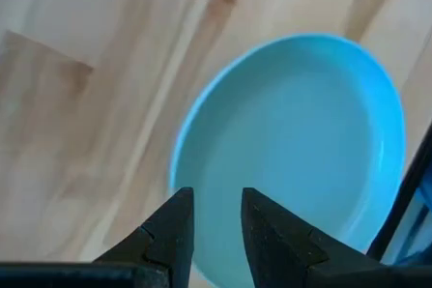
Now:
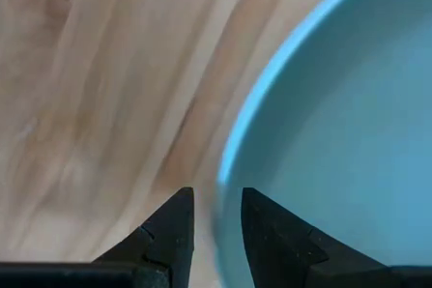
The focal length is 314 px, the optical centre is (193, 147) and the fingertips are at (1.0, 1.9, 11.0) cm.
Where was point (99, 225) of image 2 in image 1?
[99, 205]
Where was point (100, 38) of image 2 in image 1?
[104, 94]
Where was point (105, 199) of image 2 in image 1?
[104, 187]
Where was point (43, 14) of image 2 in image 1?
[73, 83]
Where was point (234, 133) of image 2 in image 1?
[178, 140]
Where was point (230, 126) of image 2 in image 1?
[175, 137]
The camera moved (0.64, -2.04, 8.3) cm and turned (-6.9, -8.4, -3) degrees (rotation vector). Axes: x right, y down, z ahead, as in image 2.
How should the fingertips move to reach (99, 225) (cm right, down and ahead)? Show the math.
Match in image 1: (99, 205)
Lens distortion: small
Without the rotation = (99, 205) rotated by (6.9, 8.4, 3) degrees = (147, 162)
Shift in y = 162 - 225 = -63 px
Pixels from centre = 162 - 147 = 15 px
Depth = (focal length * move down - pixels from centre * move ahead) / shift = (314 * (-2.04) - 15 * 8.3) / (-63) = (-640.56 - 124.5) / (-63) = -765.06 / (-63) = 12.1 cm
Right of the camera = (x - centre x) * depth / focal length = (99 - 193) * 12.1 / 314 = -3.6 cm
Down from the camera = (y - centre y) * depth / focal length = (225 - 147) * 12.1 / 314 = 3.0 cm
Offset = (right, down, depth) - fingertips = (-3.6, 3.0, 12.1) - (1.0, 1.9, 11.0) = (-4.6, 1.1, 1.1) cm
Would closing now pinch that exact spot? maybe
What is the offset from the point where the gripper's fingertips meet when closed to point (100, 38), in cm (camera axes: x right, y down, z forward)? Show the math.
Match in image 1: (104, 94)
Lens distortion: small
Without the rotation = (104, 94) rotated by (6.9, 8.4, 3) degrees = (154, 53)
Shift in x = 154 - 100 = 54 px
Pixels from centre = 154 - 193 = -39 px
Depth = (focal length * move right - pixels from centre * move ahead) / shift = (314 * 0.64 - (-39) * 8.3) / 54 = (200.96 - (-323.7)) / 54 = 524.66 / 54 = 9.7 cm
Right of the camera = (x - centre x) * depth / focal length = (100 - 193) * 9.7 / 314 = -2.9 cm
Down from the camera = (y - centre y) * depth / focal length = (38 - 147) * 9.7 / 314 = -3.4 cm
Offset = (right, down, depth) - fingertips = (-2.9, -3.4, 9.7) - (1.0, 1.9, 11.0) = (-3.9, -5.3, -1.3) cm
Would closing now pinch that exact spot? no
